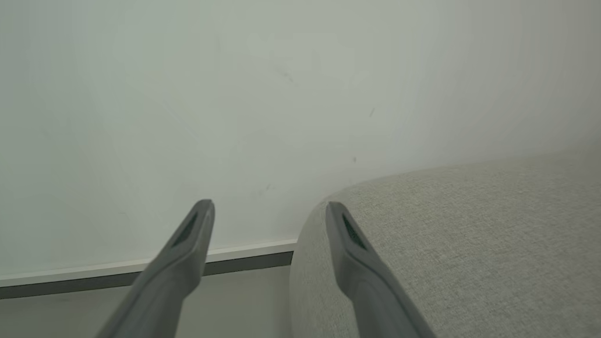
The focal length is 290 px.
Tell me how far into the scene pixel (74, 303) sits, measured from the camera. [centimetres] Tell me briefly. I'd say 54.1 cm.
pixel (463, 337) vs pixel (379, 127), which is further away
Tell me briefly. Pixel (379, 127) is farther.
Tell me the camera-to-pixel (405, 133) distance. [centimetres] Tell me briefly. The depth is 57.8 cm.
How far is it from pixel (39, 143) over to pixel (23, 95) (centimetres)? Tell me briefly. It comes to 8.3 cm.
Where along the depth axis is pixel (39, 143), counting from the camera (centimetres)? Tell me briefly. It's about 45.4 cm away.
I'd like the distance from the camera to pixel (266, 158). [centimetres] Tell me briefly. Maybe 54.7 cm.
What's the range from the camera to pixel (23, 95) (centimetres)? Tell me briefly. Approximately 42.0 cm.
